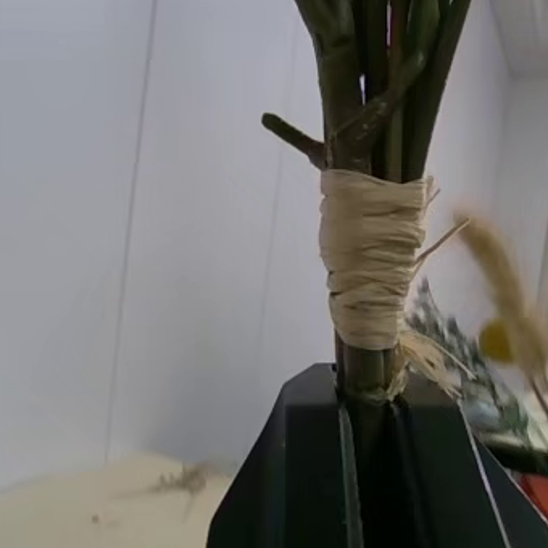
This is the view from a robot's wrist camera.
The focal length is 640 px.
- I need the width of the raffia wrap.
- Maybe 0.011 meters.
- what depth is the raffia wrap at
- I'd say 0.076 meters.
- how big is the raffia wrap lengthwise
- Roughly 0.020 meters.
